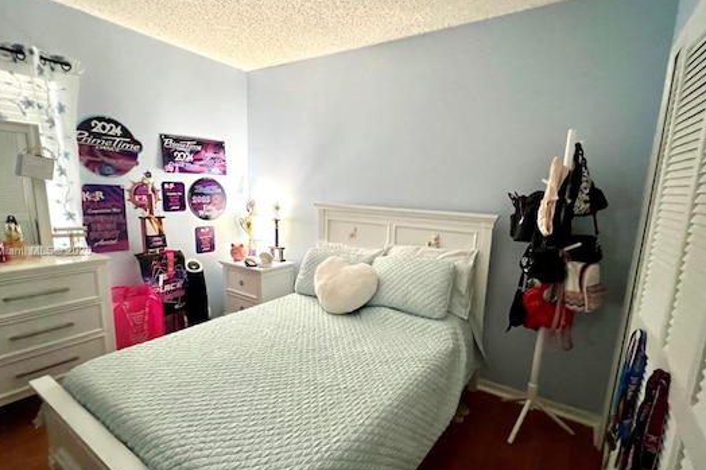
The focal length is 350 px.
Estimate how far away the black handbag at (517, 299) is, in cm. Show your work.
Edges: (523, 273), (515, 327)
Actual size ≈ 29.9 cm
Size in pixels = sqrt((523 - 515)^2 + (327 - 273)^2) = 55 px
Distance from the camera = focal length * actual size / size in pixels = 350 * 29.9 / 55 = 190.3 cm
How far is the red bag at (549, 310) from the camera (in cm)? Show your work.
Edges: (524, 311), (574, 311)
Actual size ≈ 25.7 cm
Size in pixels = 574 - 524 = 50 px
Distance from the camera = focal length * actual size / size in pixels = 350 * 25.7 / 50 = 179.9 cm
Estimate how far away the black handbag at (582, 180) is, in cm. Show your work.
Edges: (575, 143), (604, 209)
Actual size ≈ 33.8 cm
Size in pixels = sqrt((604 - 575)^2 + (209 - 143)^2) = 72 px
Distance from the camera = focal length * actual size / size in pixels = 350 * 33.8 / 72 = 164.3 cm
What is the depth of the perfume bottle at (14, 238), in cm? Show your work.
Edges: (13, 215), (15, 257)
Actual size ≈ 24.6 cm
Size in pixels = sqrt((15 - 13)^2 + (257 - 215)^2) = 42 px
Distance from the camera = focal length * actual size / size in pixels = 350 * 24.6 / 42 = 205.0 cm
